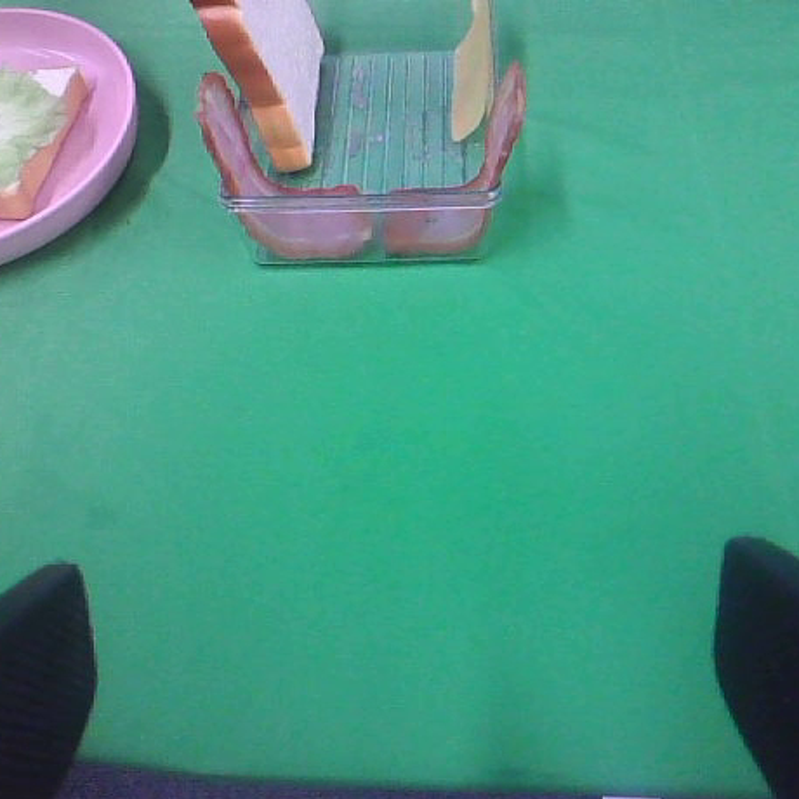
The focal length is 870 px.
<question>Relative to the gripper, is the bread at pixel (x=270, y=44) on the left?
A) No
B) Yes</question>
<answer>B</answer>
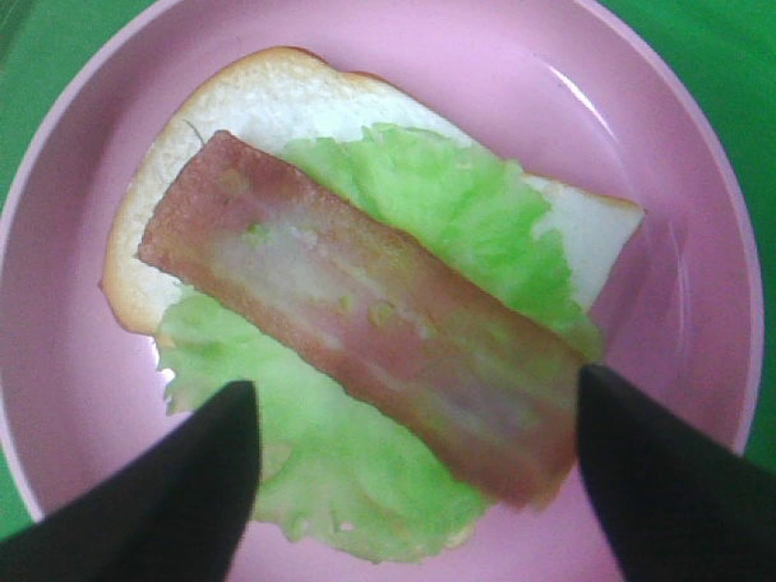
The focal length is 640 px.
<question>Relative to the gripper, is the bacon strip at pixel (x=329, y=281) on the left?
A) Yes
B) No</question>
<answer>A</answer>
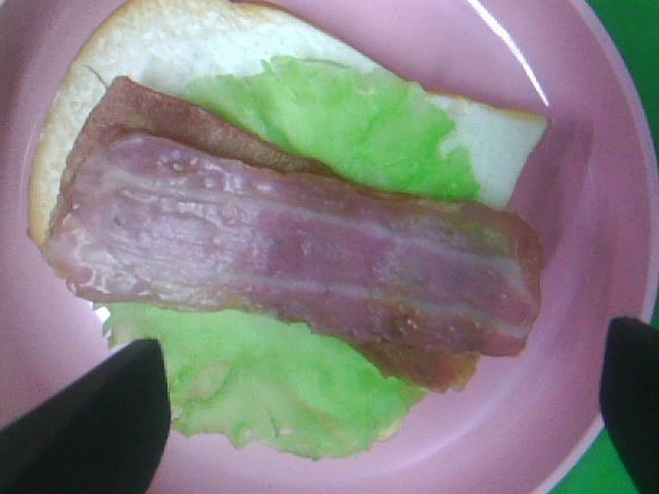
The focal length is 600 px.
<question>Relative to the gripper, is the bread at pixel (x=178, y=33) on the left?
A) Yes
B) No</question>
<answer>A</answer>
